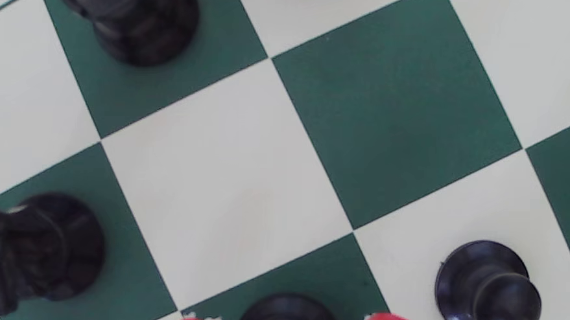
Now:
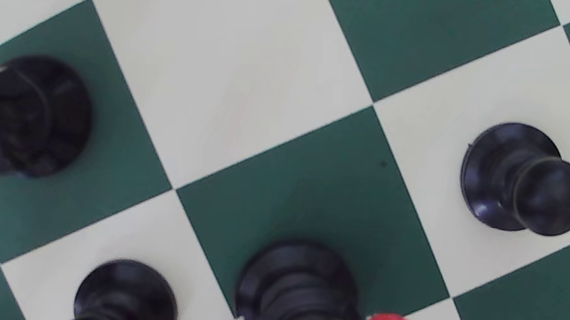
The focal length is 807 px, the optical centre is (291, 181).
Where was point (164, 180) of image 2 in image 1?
[170, 302]
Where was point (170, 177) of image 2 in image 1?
[175, 300]
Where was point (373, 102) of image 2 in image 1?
[353, 229]
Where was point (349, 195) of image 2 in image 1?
[335, 313]
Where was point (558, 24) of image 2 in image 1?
[520, 148]
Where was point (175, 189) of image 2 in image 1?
[180, 310]
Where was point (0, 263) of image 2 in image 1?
out of view
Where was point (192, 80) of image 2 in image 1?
[192, 215]
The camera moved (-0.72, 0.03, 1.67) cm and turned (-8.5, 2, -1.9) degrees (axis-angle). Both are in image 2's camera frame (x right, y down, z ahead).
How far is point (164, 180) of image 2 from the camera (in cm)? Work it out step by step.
Same point in image 1: (170, 302)
Lens distortion: small
Without the rotation = (170, 302) rotated by (8.5, -2, 1.9) degrees = (140, 177)
Disparity in x = 140 - 164 = -24 px
Pixels from centre = 140 - 291 = -151 px
Depth = (focal length * move right - pixels from centre * move ahead) / disparity = (807 * (-0.72) - (-151) * 1.67) / (-24) = (-581.04 - (-252.17)) / (-24) = -328.87 / (-24) = 13.7 cm
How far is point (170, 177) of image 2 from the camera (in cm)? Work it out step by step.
Same point in image 1: (175, 300)
Lens distortion: small
Without the rotation = (175, 300) rotated by (8.5, -2, 1.9) degrees = (146, 175)
Disparity in x = 146 - 170 = -24 px
Pixels from centre = 146 - 291 = -145 px
Depth = (focal length * move right - pixels from centre * move ahead) / disparity = (807 * (-0.72) - (-145) * 1.67) / (-24) = (-581.04 - (-242.15)) / (-24) = -338.89 / (-24) = 14.1 cm
